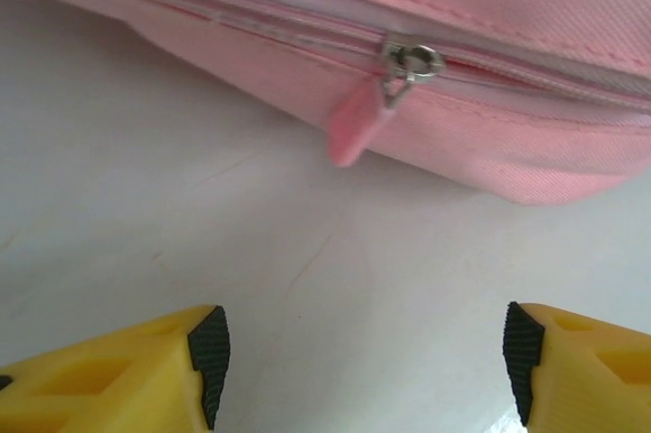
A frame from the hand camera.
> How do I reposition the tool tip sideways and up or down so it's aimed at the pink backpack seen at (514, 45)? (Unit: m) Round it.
right by 0.03; up by 0.05
